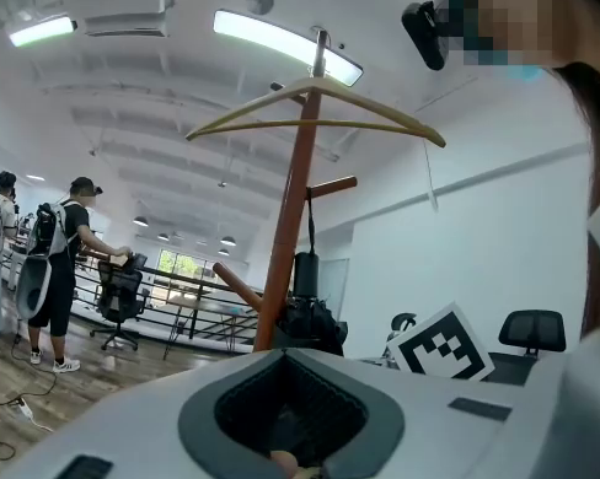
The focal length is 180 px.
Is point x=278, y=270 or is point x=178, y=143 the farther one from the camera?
Point x=178, y=143
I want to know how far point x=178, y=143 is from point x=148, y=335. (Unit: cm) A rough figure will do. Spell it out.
Three hundred forty-three centimetres
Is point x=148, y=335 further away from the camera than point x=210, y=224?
No
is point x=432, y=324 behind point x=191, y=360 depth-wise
No
